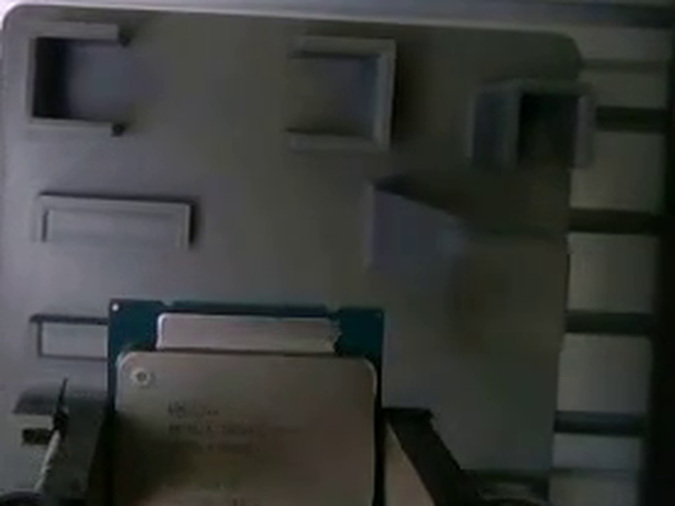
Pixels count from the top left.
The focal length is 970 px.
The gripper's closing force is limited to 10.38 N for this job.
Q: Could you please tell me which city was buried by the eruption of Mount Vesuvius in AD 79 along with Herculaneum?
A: The city of Pompeii was buried along with Herculaneum.
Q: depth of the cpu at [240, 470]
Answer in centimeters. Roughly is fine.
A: Approx. 16 centimeters.
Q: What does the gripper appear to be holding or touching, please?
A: A CPU with a metal lid
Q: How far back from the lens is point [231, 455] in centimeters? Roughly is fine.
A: Approx. 16 centimeters.
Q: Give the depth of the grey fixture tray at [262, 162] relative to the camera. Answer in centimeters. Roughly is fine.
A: Approx. 36 centimeters.
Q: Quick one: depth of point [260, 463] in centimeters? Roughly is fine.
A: Approx. 16 centimeters.
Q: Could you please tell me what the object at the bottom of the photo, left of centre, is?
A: A computer processor (CPU)
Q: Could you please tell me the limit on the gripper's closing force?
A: 10.38 N
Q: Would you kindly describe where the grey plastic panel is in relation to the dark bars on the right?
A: The grey plastic panel is next to the dark bars, on their left.
